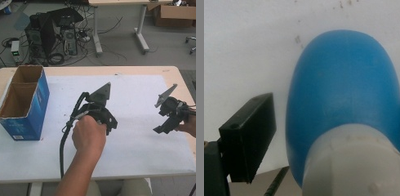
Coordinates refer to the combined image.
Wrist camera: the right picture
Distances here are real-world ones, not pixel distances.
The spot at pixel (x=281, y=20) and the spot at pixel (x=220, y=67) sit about 96 millimetres from each other.
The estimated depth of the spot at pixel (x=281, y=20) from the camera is 214 millimetres.
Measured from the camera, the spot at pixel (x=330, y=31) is 209 millimetres away.
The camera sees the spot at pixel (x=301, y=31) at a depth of 215 millimetres.
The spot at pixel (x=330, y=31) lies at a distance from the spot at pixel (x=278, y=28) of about 63 millimetres.
